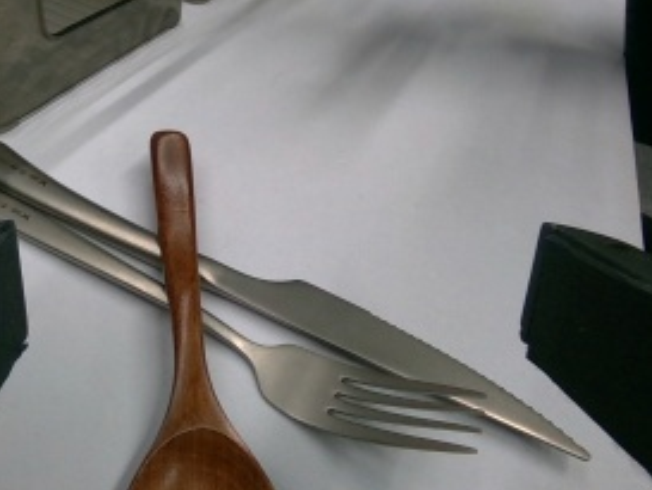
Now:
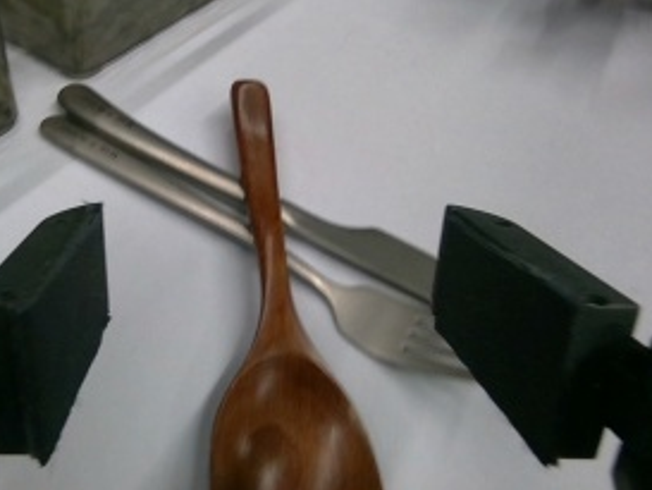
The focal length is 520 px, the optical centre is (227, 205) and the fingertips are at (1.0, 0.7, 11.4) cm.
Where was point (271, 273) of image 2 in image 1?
[185, 340]
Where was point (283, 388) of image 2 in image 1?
[196, 468]
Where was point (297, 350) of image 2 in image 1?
[211, 424]
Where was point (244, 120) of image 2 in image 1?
[163, 173]
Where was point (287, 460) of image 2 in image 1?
out of view
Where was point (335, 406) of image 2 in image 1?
[252, 486]
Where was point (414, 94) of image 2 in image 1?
[342, 136]
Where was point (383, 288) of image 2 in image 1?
[308, 345]
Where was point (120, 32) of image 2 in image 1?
[37, 84]
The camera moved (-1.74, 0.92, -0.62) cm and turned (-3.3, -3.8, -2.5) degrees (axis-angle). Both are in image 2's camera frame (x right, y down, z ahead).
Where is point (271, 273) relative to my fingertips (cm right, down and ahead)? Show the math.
Same point in image 1: (185, 340)
Lens distortion: small
Without the rotation = (185, 340) rotated by (3.3, 3.8, 2.5) degrees = (215, 307)
Disparity in x = 215 − 271 = -56 px
Pixels from centre = 215 − 227 = -12 px
Depth = (focal length × move right − pixels from centre × move ahead) ÷ disparity = (520 × (-1.74) − (-12) × (-0.62)) ÷ (-56) = (-904.8 − 7.44) ÷ (-56) = -912.24 ÷ (-56) = 16.3 cm
Right of the camera = (x − centre x) × depth ÷ focal length = (271 − 227) × 16.3 ÷ 520 = 1.4 cm
Down from the camera = (y − centre y) × depth ÷ focal length = (273 − 205) × 16.3 ÷ 520 = 2.1 cm
Offset = (right, down, depth) − fingertips = (1.4, 2.1, 16.3) − (1.0, 0.7, 11.4) = (0.4, 1.4, 4.9) cm
Between the fingers? no
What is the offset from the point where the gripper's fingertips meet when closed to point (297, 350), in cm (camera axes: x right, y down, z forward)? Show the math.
Same point in image 1: (211, 424)
Lens distortion: small
Without the rotation = (211, 424) rotated by (3.3, 3.8, 2.5) degrees = (237, 389)
Disparity in x = 237 − 297 = -60 px
Pixels from centre = 237 − 227 = 10 px
Depth = (focal length × move right − pixels from centre × move ahead) ÷ disparity = (520 × (-1.74) − 10 × (-0.62)) ÷ (-60) = (-904.8 − (-6.2)) ÷ (-60) = -898.6 ÷ (-60) = 15.0 cm
Right of the camera = (x − centre x) × depth ÷ focal length = (297 − 227) × 15.0 ÷ 520 = 2.0 cm
Down from the camera = (y − centre y) × depth ÷ focal length = (350 − 205) × 15.0 ÷ 520 = 4.2 cm
Offset = (right, down, depth) − fingertips = (2.0, 4.2, 15.0) − (1.0, 0.7, 11.4) = (1.0, 3.5, 3.6) cm
Between the fingers? no
